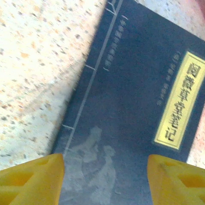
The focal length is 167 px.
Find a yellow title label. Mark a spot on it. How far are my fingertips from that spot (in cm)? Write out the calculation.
Where the fingertips would meet: pixel (104, 163), depth ≈ 9.3 cm
Yellow title label: pixel (183, 100), depth ≈ 16.4 cm
Forward = object depth − fingertip depth = 16.4 − 9.3 = 7.1 cm
Right of the fingertips ≈ 7.9 cm
Down from the fingertips ≈ -3.6 cm
Distance = √(forward² + right² + down²) = √(7.1² + 7.9² + (-3.6)²) = 11.2 cm
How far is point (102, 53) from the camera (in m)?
0.13
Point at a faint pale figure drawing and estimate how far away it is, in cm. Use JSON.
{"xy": [94, 162], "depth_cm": 13.8}
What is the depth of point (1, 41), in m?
0.11
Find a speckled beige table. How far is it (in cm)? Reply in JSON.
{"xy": [13, 64], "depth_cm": 11.6}
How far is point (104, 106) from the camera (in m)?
0.14
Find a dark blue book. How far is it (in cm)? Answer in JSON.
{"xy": [137, 106], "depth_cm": 14.9}
